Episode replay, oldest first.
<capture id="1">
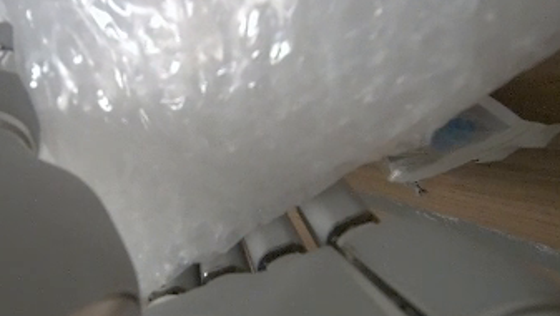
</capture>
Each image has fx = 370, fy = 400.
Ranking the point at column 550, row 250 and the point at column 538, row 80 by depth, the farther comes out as the point at column 550, row 250.
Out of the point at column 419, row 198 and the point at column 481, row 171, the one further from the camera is the point at column 419, row 198.
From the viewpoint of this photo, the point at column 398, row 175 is 31.1 centimetres away.
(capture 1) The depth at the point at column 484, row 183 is 29.7 centimetres.
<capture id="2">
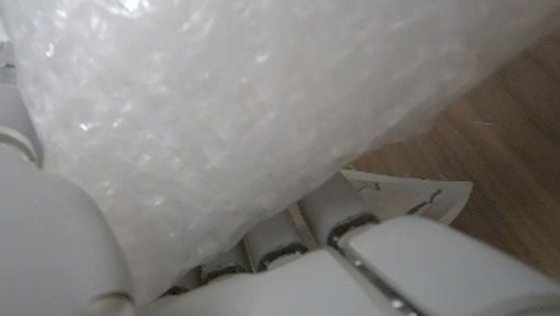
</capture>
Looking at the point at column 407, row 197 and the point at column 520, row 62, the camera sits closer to the point at column 407, row 197.
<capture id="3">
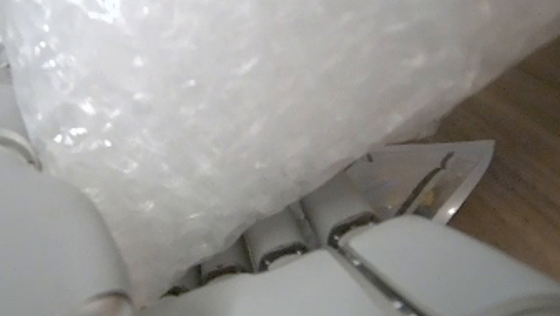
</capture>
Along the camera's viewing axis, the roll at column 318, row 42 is 7.7 centimetres out.
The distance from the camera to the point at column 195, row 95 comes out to 7.5 centimetres.
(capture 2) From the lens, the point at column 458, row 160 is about 26.2 centimetres away.
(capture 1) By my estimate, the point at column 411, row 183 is 34.5 centimetres from the camera.
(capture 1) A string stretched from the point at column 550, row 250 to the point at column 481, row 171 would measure 5.7 centimetres.
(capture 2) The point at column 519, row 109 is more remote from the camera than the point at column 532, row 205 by 5.0 centimetres.
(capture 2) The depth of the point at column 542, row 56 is 27.4 centimetres.
